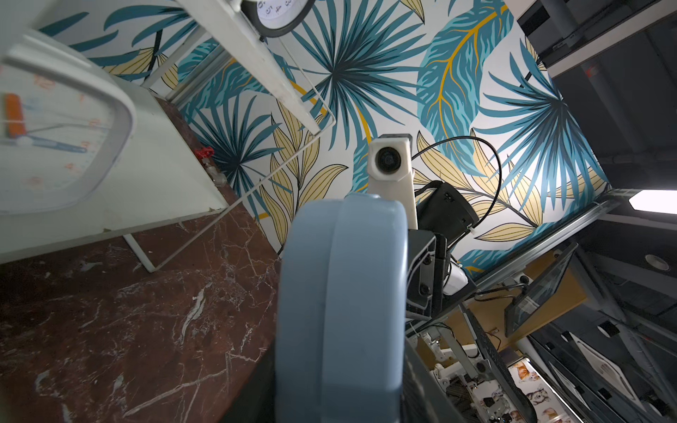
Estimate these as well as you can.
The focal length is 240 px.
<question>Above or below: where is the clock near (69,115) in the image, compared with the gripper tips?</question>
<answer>Above</answer>
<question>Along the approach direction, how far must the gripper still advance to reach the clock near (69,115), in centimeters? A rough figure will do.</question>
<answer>About 8 centimeters</answer>
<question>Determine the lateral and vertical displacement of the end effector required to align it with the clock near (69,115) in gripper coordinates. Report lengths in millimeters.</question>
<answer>Left 153 millimeters / up 73 millimeters</answer>
